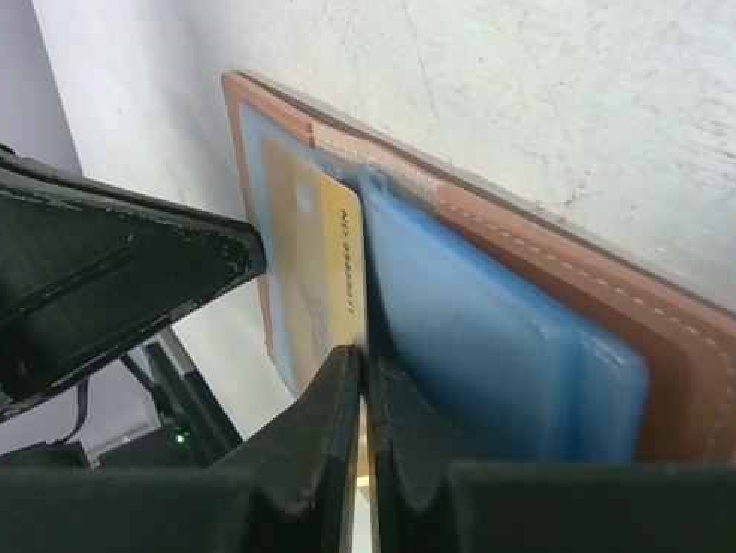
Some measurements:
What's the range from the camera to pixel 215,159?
Looks like 226 mm.
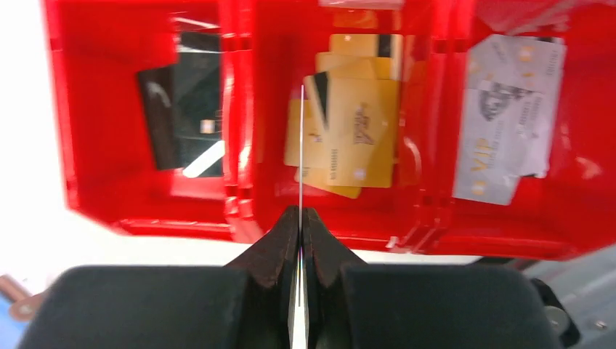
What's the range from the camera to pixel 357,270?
Looks like 33 mm.
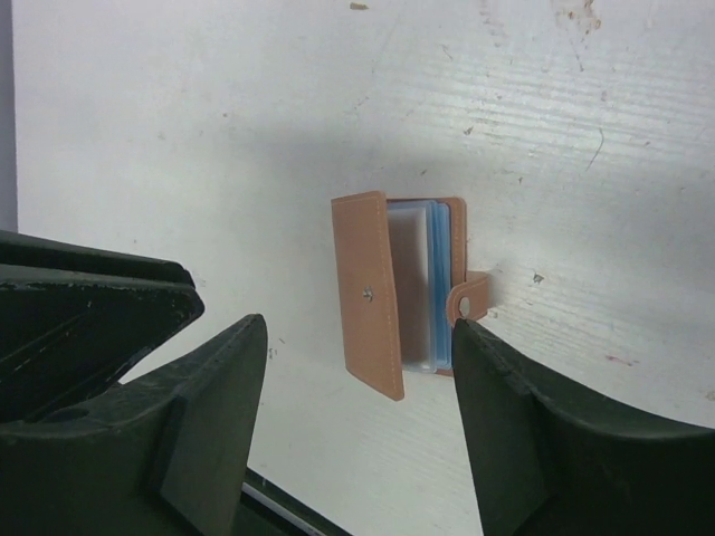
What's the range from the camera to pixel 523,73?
Looks like 240 mm.
